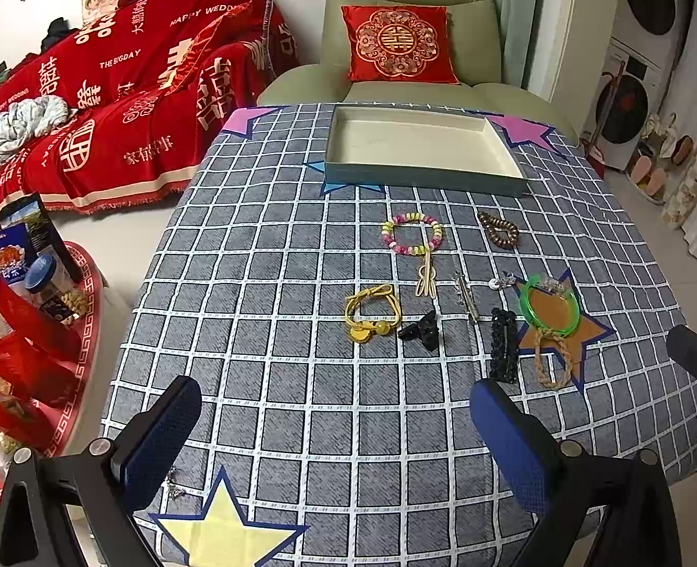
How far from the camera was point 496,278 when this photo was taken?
1.084 feet

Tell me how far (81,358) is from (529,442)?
27.89 inches

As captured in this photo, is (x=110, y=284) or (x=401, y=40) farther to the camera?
(x=110, y=284)

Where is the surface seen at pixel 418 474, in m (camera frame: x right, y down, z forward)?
(0.056, 0.150, 0.216)

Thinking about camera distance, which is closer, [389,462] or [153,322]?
[389,462]

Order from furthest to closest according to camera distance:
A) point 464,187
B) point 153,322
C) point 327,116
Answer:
point 327,116 > point 464,187 > point 153,322

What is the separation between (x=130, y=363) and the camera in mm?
263

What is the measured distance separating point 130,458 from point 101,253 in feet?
4.869

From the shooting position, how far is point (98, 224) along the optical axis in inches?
47.80

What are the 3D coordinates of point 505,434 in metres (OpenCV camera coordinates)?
(0.047, 0.044, 0.079)

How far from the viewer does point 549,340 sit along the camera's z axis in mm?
283

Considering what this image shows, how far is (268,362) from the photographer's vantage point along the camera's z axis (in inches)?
10.78

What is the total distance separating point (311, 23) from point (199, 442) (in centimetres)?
187.1

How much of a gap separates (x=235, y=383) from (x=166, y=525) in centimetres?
15.0

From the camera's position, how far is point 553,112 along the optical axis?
76.5 cm

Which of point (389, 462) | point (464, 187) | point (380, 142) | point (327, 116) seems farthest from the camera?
point (327, 116)

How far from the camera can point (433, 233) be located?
1.207 ft

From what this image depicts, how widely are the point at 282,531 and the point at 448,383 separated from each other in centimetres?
18.6

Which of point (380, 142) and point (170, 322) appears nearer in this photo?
point (170, 322)

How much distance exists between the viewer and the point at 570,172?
48.4 centimetres

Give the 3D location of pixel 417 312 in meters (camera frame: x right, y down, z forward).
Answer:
(0.067, 0.028, 0.303)

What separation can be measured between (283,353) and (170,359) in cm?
11.4

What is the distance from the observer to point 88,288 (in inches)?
22.00
